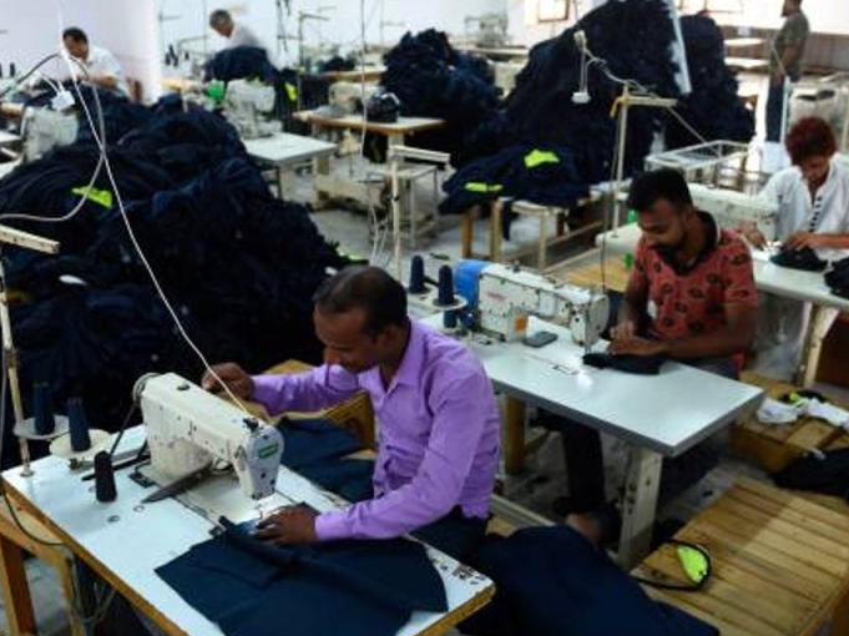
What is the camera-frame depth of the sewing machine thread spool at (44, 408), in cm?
225.8
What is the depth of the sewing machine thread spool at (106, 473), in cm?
223.8
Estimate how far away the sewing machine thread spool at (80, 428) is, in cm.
235.2
